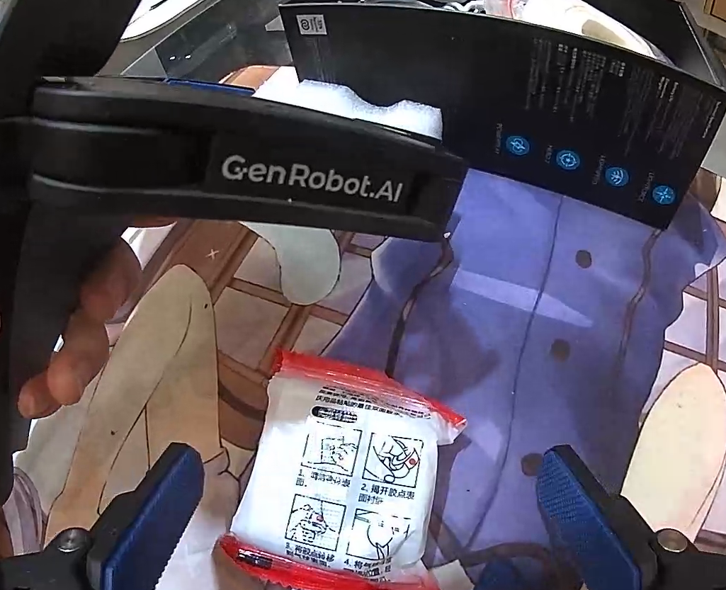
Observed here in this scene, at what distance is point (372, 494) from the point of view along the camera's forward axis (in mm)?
101

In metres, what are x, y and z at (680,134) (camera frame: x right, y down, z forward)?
(0.113, -0.061, 0.118)

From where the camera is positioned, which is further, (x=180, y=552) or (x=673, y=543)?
(x=180, y=552)

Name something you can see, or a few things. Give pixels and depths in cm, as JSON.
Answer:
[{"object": "box", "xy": [528, 104], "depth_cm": 14.5}]

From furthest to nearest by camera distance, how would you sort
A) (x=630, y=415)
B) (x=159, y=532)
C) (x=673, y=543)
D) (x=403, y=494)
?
(x=630, y=415), (x=403, y=494), (x=159, y=532), (x=673, y=543)

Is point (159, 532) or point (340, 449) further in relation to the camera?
point (340, 449)

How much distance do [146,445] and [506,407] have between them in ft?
0.420

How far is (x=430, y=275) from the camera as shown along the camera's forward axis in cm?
15.9

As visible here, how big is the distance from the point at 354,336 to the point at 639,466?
0.108 meters

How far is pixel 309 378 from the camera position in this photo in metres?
0.122

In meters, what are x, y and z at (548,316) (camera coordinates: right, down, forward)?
(0.065, 0.007, 0.144)

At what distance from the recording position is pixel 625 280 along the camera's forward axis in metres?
0.146

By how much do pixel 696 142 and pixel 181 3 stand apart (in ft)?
3.172

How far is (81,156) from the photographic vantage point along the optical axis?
5.3 centimetres

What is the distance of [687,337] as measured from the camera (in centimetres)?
13.0

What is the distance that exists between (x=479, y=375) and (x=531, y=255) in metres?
0.054

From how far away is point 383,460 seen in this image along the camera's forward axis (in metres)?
0.105

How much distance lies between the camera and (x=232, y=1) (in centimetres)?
41.4
